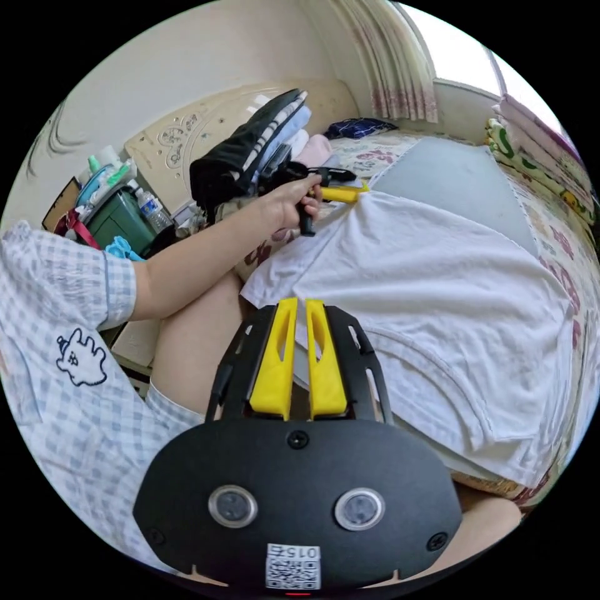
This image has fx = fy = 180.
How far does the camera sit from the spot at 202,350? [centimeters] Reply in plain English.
Relative to the camera, the spot at 202,350 sits at a depth of 28.0 centimeters.
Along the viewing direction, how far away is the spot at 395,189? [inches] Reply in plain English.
The distance between the lens and the spot at 395,189 is 14.7 inches.
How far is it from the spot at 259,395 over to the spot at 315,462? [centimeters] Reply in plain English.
The spot at 259,395 and the spot at 315,462 sit about 3.4 centimeters from each other.
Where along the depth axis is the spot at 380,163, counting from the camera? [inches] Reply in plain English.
The range from the camera to the spot at 380,163 is 20.7 inches.
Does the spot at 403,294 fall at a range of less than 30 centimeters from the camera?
yep
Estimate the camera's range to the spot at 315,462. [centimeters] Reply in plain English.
The depth of the spot at 315,462 is 3.8 centimeters.
